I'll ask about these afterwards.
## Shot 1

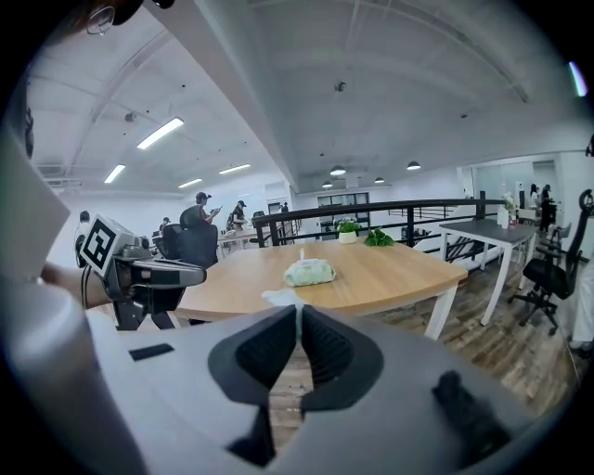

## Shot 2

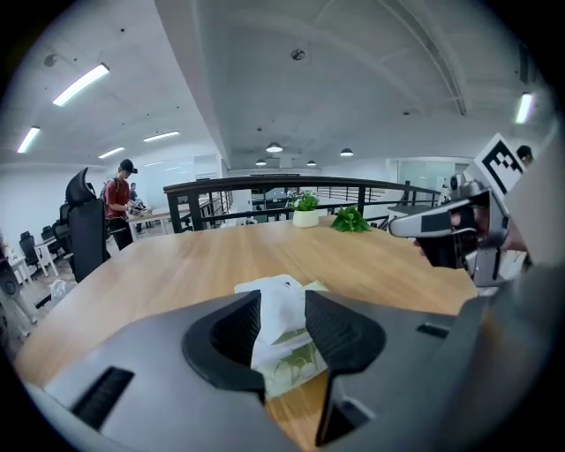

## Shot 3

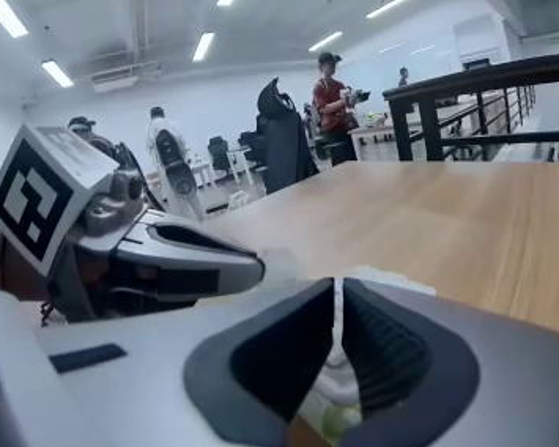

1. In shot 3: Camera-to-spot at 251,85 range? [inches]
~222.5 inches.
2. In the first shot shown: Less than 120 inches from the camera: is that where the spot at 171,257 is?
Yes.
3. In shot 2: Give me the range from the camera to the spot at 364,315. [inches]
~2.0 inches.
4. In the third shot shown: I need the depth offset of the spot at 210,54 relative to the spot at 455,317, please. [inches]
~199.9 inches.
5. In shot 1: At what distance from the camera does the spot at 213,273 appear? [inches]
~27.5 inches.
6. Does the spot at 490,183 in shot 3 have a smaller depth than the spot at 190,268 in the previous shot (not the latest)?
No.
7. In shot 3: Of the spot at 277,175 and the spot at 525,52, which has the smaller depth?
The spot at 277,175.
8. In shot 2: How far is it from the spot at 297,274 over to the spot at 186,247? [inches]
~16.6 inches.
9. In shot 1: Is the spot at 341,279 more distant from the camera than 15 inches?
Yes.
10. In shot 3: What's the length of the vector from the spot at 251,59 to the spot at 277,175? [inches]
~231.7 inches.
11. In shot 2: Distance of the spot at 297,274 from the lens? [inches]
~11.6 inches.
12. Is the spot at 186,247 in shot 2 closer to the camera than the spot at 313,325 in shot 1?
No.
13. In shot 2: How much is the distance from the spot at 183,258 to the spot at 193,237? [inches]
~8.3 inches.
